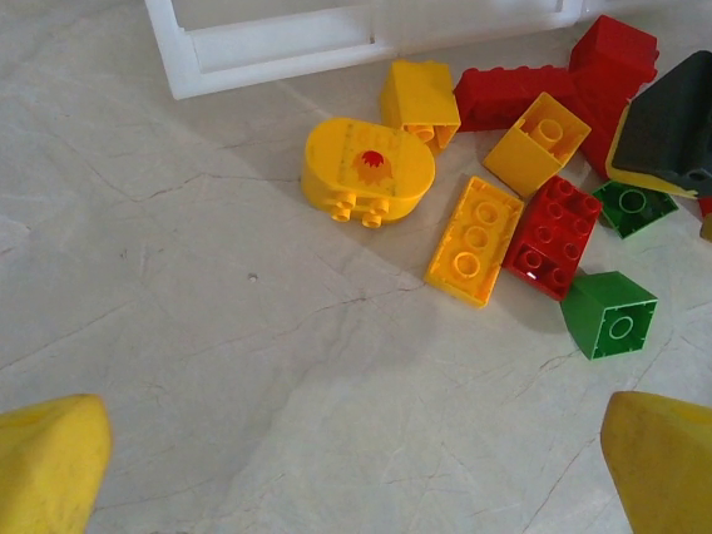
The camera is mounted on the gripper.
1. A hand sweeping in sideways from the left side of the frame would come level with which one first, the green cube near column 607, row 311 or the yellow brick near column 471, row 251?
The yellow brick.
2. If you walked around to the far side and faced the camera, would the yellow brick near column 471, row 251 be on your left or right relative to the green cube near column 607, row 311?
Right.
